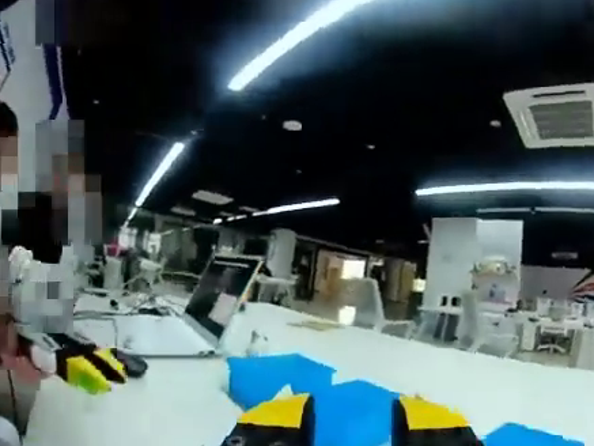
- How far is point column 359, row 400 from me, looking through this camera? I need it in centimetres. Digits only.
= 39
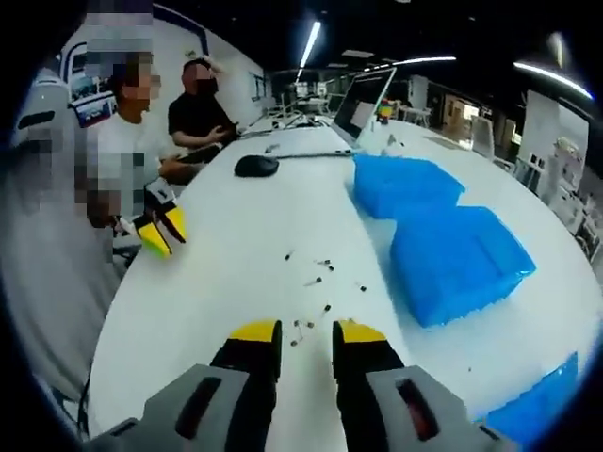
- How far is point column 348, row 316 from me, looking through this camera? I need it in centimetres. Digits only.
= 16
